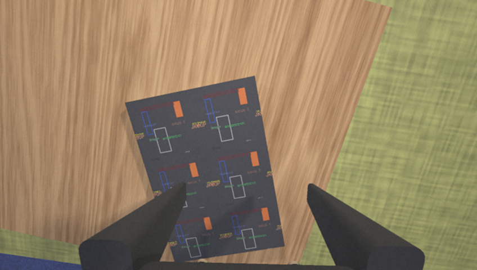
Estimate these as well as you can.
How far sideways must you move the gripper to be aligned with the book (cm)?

Left: 3.5 cm.

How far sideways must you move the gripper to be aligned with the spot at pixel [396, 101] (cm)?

Right: 15.6 cm.

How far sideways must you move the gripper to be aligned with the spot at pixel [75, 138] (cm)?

Left: 19.2 cm.

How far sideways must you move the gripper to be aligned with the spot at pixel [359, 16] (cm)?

Right: 10.7 cm.

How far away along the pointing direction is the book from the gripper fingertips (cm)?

5.3 cm.

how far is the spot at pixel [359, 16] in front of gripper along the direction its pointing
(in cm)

7.5 cm.

